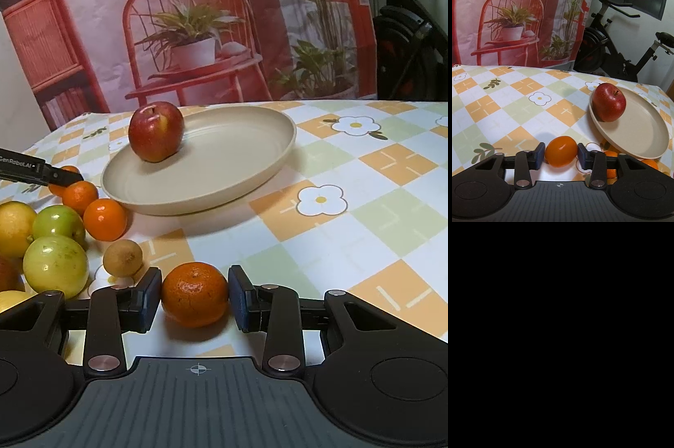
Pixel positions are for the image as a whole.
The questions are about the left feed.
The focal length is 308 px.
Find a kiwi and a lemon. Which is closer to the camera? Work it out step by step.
Kiwi: pixel (123, 257), depth ≈ 19.8 cm
Lemon: pixel (10, 223), depth ≈ 23.8 cm
Depths: 19.8 < 23.8
Closer to the camera: kiwi
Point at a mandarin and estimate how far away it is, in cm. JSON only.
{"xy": [194, 293], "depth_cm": 12.8}
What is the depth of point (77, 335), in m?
0.166
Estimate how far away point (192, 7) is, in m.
0.805
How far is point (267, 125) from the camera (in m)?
0.320
